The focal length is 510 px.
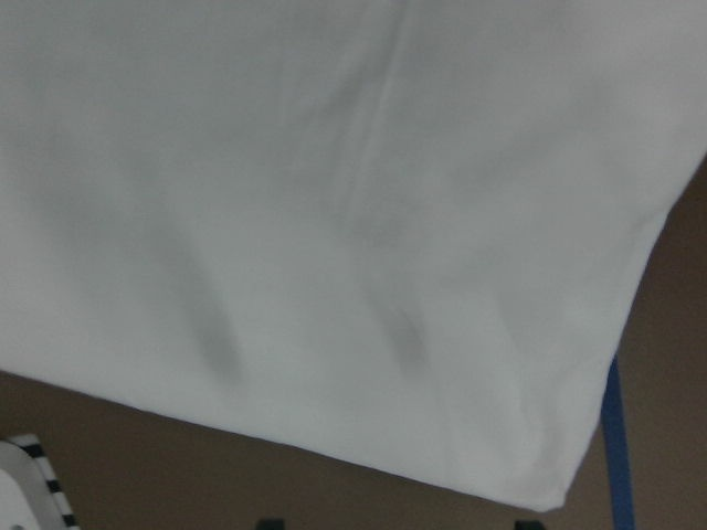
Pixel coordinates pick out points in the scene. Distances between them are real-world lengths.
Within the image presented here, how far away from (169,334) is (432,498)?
5.42 inches

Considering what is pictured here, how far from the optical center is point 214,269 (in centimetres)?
20.7

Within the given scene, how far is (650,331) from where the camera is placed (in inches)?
8.19

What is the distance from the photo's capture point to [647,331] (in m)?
0.208

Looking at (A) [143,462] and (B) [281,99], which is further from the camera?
(A) [143,462]

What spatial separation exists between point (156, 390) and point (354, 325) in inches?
3.56

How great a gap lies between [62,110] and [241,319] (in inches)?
4.12

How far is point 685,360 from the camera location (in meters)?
0.209

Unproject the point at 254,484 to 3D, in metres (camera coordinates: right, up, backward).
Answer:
(-0.046, -0.101, -0.233)

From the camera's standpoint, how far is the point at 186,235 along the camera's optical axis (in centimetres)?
20.5

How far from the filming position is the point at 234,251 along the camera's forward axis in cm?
20.6

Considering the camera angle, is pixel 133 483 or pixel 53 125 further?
pixel 133 483

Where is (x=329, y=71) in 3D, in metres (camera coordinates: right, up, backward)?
(-0.009, 0.071, -0.188)

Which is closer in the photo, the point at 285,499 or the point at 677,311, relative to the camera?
the point at 677,311

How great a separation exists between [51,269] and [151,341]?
0.049 metres

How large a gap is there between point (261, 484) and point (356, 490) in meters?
0.043

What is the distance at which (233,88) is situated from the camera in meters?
0.190

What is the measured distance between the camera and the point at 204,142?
196 mm

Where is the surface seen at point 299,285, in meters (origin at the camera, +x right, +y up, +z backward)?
(-0.022, -0.009, -0.209)

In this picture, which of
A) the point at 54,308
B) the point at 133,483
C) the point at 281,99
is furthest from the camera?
the point at 133,483

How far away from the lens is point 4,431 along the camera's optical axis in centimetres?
22.8

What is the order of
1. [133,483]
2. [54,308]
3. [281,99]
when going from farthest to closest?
[133,483], [54,308], [281,99]

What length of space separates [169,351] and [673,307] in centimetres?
20.8
